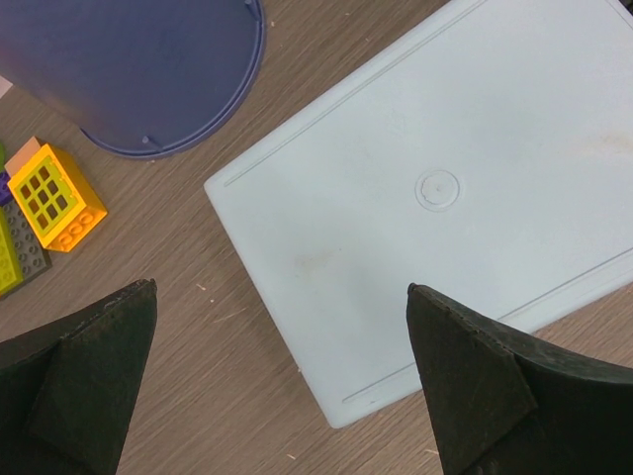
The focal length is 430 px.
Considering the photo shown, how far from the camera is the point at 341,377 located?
0.884ft

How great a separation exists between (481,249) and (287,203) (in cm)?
12.9

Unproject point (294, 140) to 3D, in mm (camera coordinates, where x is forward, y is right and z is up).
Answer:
(308, -16, 70)

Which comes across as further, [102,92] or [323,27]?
[323,27]

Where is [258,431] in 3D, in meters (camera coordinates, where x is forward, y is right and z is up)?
(0.358, -0.049, -0.165)

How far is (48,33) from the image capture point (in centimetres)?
26.9

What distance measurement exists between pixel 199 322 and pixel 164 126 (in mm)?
186

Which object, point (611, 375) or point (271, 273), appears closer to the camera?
point (611, 375)

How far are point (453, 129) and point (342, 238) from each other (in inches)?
3.95

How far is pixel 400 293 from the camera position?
27.2cm

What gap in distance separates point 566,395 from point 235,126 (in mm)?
393

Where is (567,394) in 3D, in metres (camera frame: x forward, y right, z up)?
(0.068, 0.038, -0.024)

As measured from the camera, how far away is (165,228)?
16.34 inches

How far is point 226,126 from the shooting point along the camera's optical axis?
0.420 metres

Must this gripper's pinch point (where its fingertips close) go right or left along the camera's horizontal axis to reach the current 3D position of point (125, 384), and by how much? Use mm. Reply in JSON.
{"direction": "left", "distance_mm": 42}

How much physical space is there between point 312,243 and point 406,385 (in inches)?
4.21

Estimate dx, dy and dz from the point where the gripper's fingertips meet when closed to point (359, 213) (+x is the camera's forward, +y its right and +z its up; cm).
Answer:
(13.9, 4.1, 3.5)

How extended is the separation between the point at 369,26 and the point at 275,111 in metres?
0.117

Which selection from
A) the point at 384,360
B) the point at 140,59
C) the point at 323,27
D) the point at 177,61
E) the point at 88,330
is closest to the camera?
the point at 88,330

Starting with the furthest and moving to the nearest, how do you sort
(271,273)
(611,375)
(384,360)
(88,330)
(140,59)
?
(140,59), (271,273), (384,360), (88,330), (611,375)

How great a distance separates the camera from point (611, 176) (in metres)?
0.255

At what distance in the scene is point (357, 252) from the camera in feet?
0.927

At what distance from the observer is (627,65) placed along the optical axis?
0.867 ft

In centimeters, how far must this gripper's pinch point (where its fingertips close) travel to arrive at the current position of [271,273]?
14.5

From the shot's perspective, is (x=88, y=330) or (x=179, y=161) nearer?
(x=88, y=330)

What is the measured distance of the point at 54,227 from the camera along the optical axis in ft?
1.336

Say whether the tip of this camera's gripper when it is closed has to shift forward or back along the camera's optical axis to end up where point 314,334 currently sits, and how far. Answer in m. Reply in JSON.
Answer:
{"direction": "forward", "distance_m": 0.130}
